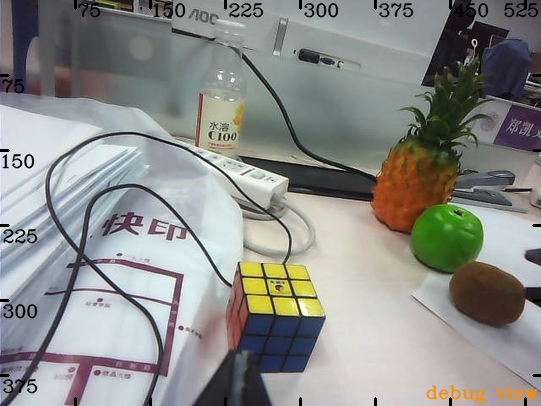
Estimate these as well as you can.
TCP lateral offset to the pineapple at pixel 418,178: 18.2 centimetres right
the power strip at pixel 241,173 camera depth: 47.8 centimetres
